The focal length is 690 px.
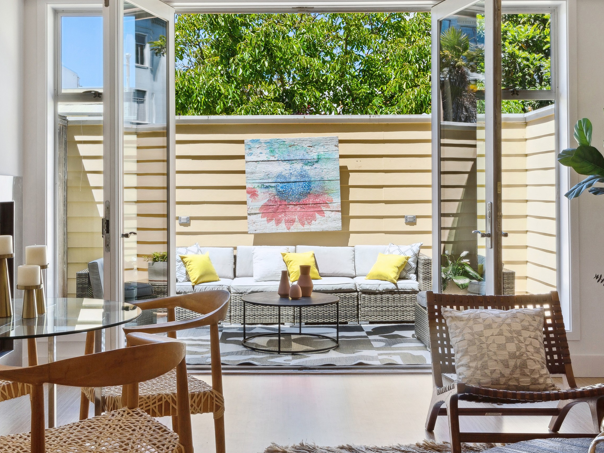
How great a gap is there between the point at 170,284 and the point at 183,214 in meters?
3.10

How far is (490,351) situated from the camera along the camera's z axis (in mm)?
3034

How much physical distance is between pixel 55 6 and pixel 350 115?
12.2ft

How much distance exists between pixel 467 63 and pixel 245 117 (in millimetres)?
3602

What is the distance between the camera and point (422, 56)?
30.4ft

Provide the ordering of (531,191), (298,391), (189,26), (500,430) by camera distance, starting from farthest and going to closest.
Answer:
(189,26) > (531,191) > (298,391) > (500,430)

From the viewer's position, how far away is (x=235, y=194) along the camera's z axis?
24.4 ft

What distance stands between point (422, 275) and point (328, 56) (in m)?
4.09

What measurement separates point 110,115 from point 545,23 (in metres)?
2.92

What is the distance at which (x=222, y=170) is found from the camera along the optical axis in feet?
24.4

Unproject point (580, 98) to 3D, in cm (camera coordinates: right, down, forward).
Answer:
(180, -83, 449)

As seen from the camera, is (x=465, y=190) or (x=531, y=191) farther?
(x=531, y=191)

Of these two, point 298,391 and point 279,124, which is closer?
point 298,391

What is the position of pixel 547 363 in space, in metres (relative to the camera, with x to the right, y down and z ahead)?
(1.13, 0.63, 3.28)

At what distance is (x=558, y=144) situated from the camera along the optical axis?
4628mm

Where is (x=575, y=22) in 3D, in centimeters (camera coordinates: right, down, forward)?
(177, -132, 446)

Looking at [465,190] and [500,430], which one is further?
[465,190]

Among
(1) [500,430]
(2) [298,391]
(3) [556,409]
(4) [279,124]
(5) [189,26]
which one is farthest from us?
(5) [189,26]

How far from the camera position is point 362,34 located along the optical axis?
363 inches

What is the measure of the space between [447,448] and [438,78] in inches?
91.8

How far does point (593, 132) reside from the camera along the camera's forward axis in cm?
446

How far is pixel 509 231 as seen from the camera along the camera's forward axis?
5.08 metres

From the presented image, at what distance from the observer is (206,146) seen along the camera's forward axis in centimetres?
741
